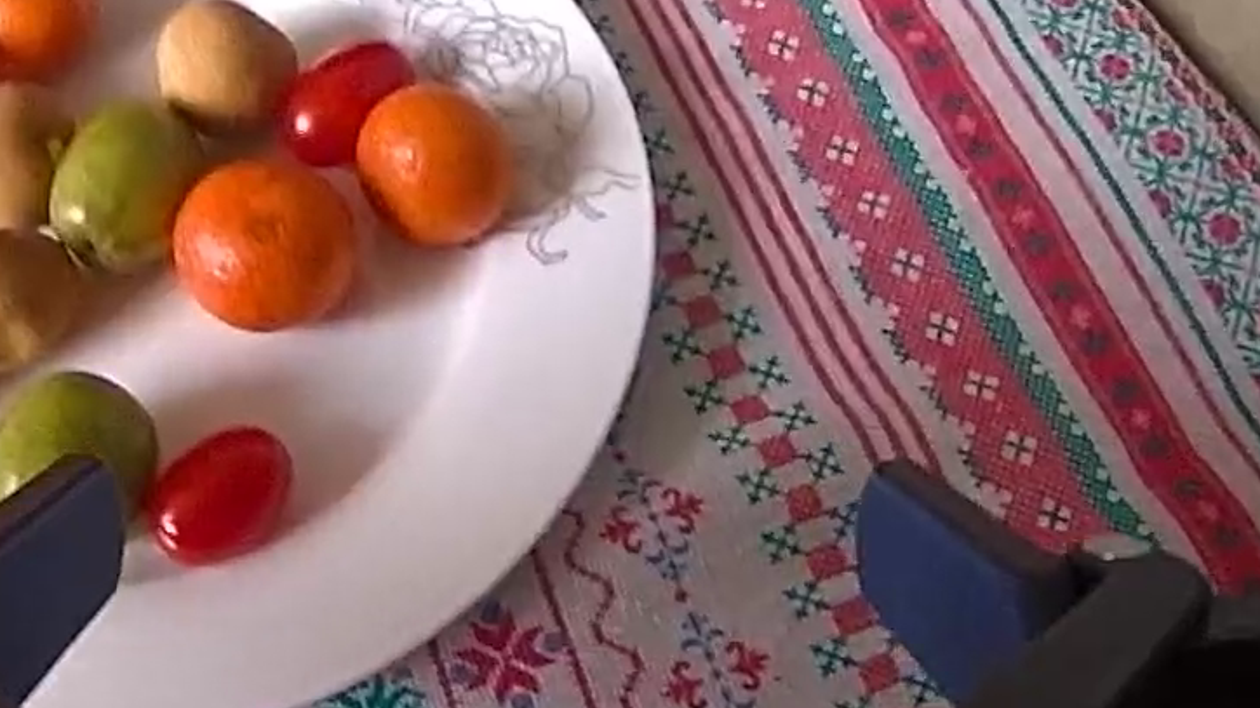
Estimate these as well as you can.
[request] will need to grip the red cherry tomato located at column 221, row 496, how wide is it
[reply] 19 millimetres
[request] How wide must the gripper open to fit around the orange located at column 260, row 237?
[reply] 34 millimetres
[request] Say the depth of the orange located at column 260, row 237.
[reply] 225 millimetres
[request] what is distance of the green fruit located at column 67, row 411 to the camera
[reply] 202 millimetres
